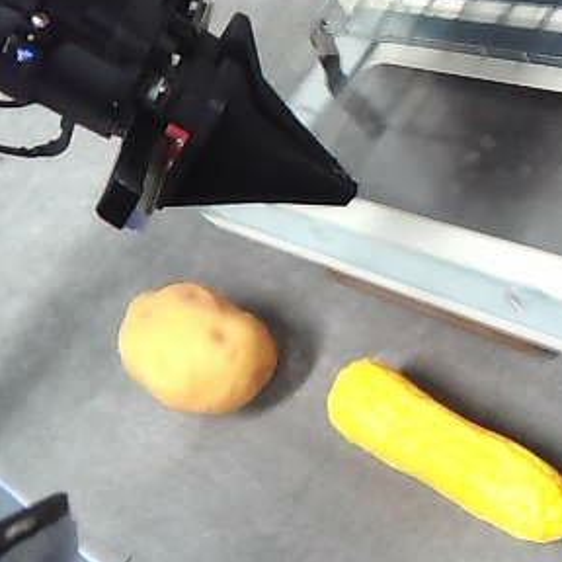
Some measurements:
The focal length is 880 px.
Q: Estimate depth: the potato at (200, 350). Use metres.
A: Approximately 0.433 m.
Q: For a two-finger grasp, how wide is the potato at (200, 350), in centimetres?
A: Around 8.4 cm, I'd say.
